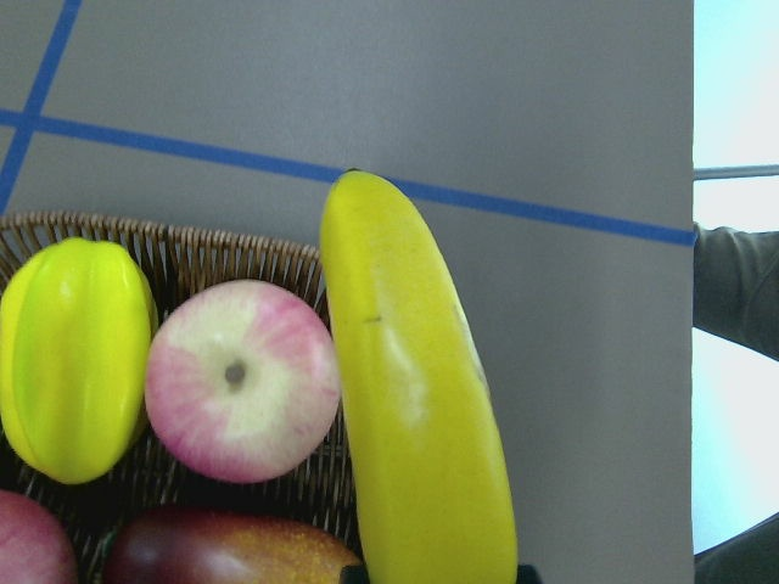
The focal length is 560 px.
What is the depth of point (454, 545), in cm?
13.1
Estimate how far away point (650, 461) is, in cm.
31.0
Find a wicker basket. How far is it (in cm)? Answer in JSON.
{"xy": [183, 260], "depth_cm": 27.5}
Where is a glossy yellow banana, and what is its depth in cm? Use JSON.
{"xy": [431, 479], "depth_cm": 13.3}
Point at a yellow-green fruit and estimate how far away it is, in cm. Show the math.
Position in the image: (77, 307)
Opposite edges: (78, 237), (78, 482)
Apparent span = 482 - 237 = 245 px
Physical span ≈ 10.4 cm
Distance from the camera = focal length · physical span / apparent span = 560 · 10.4 / 245 = 23.8 cm
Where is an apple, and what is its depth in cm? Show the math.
Position in the image: (245, 382)
Opposite edges: (242, 280), (242, 482)
Apparent span = 482 - 280 = 202 px
Physical span ≈ 8.3 cm
Distance from the camera = focal length · physical span / apparent span = 560 · 8.3 / 202 = 23.0 cm
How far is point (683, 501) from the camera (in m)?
0.31
